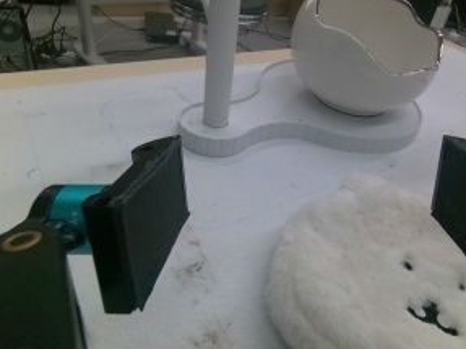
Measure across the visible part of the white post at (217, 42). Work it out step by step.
Physical size ≈ 1.9 cm
Edge pixels: (206, 42), (235, 44)
Apparent size = √((235 − 206)² + (44 − 42)²) = 29 px
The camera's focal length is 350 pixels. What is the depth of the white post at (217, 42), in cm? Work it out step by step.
Depth = focal length × physical size ÷ apparent size = 350 × 1.9 ÷ 29 = 22.9 cm
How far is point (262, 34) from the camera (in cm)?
242.6
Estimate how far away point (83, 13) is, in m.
1.522
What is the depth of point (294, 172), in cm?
26.1
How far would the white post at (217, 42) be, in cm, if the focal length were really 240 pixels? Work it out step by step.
Depth = focal length × physical size ÷ apparent size = 240 × 1.9 ÷ 29 = 15.7 cm
